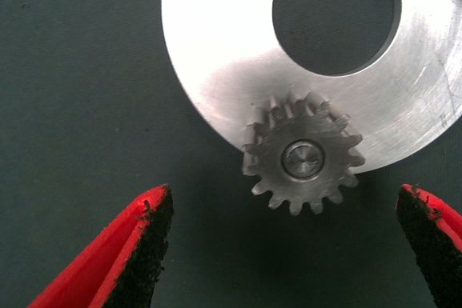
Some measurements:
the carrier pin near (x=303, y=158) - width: 1.4 cm
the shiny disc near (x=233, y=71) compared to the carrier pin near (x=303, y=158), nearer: the carrier pin
